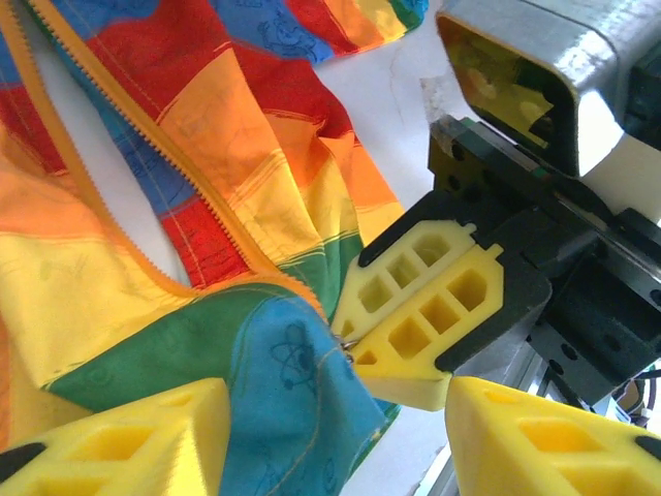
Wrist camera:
Which way should I jog the tool to line it up with the orange zipper, left or right? Tell me briefly. Left, that's it.
Report the depth value at the orange zipper. I need it in centimeters. Roughly is fine. Tell me briefly. It's about 22 cm away.
Give the up/down error between the gripper's forward axis and the orange zipper, measured in the wrist camera view. I need it in centimeters. Roughly is fine. Tell me briefly. 9 cm up relative to the gripper axis.
